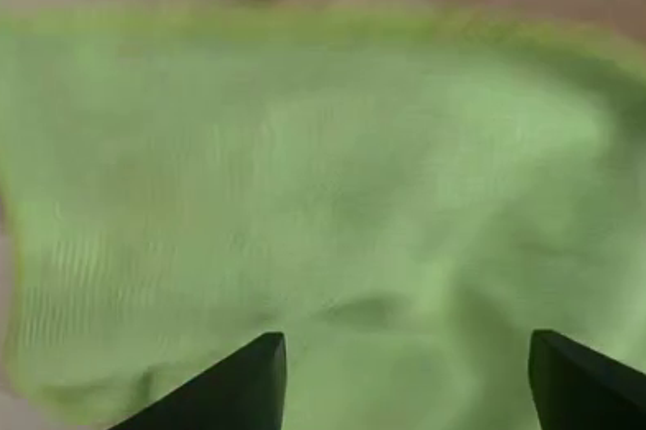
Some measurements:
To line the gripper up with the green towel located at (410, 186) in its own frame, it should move 0.2 cm to the right and 3.1 cm up.
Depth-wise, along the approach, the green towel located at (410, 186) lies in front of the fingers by 1.6 cm.
